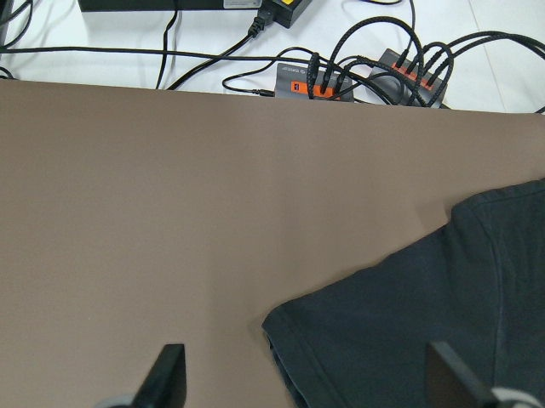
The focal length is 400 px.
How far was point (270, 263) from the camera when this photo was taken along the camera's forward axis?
1.090 ft

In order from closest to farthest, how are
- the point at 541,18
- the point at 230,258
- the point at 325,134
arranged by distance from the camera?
the point at 230,258
the point at 325,134
the point at 541,18

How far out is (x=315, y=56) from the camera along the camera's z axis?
443 mm

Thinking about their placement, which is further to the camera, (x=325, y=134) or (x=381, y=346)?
(x=325, y=134)

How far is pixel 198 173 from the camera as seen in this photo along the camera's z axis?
35.4 centimetres

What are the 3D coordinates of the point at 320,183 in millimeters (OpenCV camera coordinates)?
(45, -22, 374)

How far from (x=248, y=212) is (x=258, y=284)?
64mm

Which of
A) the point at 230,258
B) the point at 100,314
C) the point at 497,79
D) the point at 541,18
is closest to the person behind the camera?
the point at 100,314

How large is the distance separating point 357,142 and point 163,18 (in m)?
0.331

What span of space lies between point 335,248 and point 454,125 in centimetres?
20.9

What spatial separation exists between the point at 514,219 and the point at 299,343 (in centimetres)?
25.6

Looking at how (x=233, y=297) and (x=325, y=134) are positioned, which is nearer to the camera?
(x=233, y=297)

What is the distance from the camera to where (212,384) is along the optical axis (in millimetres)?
285

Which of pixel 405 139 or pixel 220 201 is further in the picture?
pixel 405 139

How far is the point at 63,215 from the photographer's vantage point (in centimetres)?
32.0

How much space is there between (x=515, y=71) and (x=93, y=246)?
2.078 ft

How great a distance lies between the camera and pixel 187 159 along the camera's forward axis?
358 millimetres

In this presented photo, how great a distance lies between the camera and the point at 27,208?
0.318 meters

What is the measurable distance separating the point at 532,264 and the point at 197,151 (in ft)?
1.098

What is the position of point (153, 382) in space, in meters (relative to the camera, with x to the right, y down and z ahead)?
(-0.033, 0.048, 0.109)

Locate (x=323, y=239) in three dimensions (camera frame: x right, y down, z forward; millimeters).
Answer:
(45, 29, 352)

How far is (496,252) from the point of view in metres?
0.372

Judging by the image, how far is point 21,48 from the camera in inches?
18.90
